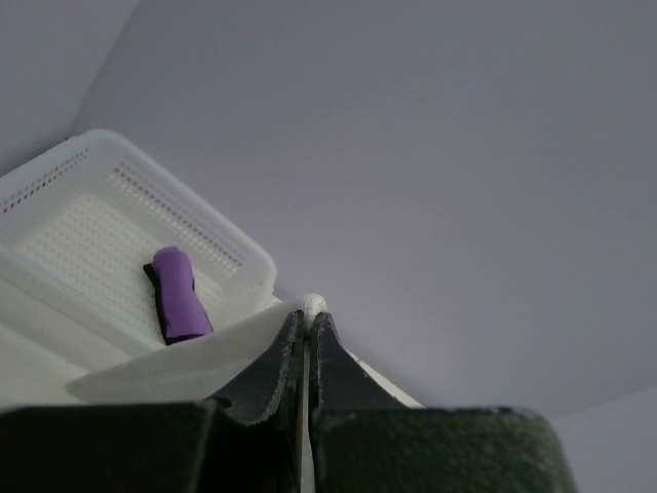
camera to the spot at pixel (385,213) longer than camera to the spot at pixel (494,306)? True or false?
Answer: false
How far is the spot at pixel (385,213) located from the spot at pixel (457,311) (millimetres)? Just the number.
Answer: 272
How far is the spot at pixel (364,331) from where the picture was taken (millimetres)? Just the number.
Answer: 863
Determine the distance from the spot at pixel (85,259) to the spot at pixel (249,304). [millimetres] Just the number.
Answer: 240
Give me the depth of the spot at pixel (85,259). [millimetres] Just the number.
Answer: 558
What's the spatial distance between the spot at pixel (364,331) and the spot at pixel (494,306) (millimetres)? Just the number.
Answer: 268
